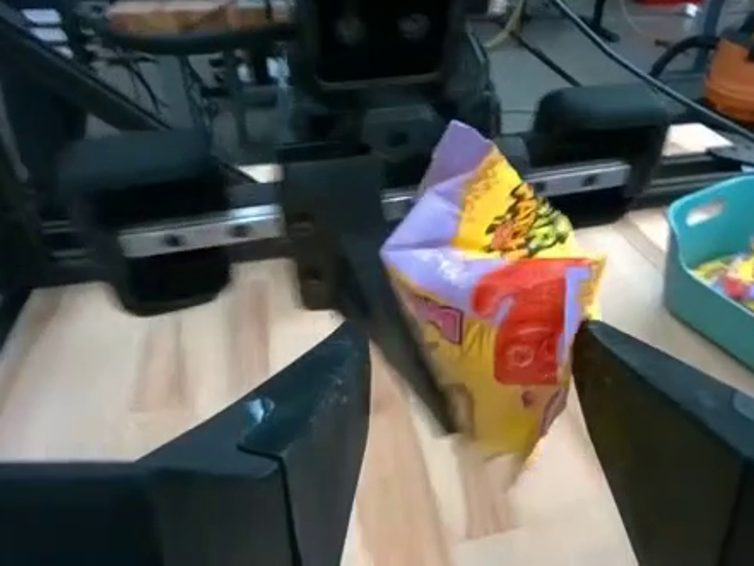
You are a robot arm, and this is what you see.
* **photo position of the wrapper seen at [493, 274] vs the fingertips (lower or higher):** higher
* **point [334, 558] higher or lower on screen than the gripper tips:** lower
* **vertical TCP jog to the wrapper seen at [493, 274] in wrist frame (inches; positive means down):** -0.7
